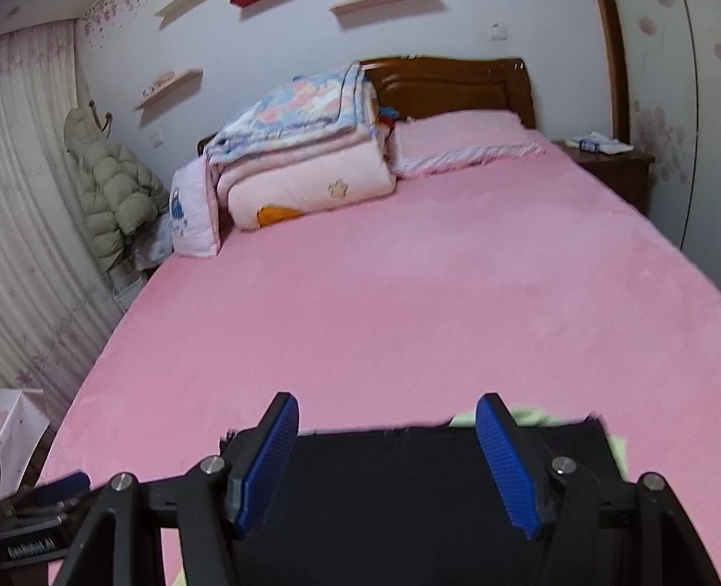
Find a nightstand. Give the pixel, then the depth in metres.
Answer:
[611,158], 1.065 metres

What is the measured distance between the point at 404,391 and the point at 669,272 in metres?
0.59

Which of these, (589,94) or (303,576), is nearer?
(303,576)

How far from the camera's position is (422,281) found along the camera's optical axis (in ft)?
2.22

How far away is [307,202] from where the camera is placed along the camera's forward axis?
1.11 meters

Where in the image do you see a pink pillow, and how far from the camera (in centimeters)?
(463,144), 115.3 centimeters

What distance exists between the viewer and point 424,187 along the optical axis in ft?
3.56

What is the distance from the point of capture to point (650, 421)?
0.29m

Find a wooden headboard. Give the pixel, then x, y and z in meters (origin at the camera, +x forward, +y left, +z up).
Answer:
(441,81), at (1.262, -0.339, 0.951)

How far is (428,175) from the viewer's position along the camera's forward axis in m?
1.16

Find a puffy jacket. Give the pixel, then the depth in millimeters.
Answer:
[113,185], 1265 millimeters

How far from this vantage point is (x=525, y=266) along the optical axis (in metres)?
0.62

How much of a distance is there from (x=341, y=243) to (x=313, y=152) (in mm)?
360

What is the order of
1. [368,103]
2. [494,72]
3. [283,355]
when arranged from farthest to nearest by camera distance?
[494,72]
[368,103]
[283,355]

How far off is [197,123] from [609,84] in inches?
87.10

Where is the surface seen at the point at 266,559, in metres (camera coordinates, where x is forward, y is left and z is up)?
(0.285, 0.116, -0.300)

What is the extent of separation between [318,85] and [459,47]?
0.77 m

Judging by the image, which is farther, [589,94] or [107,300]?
[107,300]

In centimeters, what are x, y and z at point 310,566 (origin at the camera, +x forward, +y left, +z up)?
(27.3, 6.1, -29.2)

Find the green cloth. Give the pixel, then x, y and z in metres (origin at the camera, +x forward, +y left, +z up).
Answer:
(529,418), at (0.366, -0.211, -0.157)

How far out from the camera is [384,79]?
1300mm

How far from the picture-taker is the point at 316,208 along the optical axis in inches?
44.19

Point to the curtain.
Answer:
(9, 207)
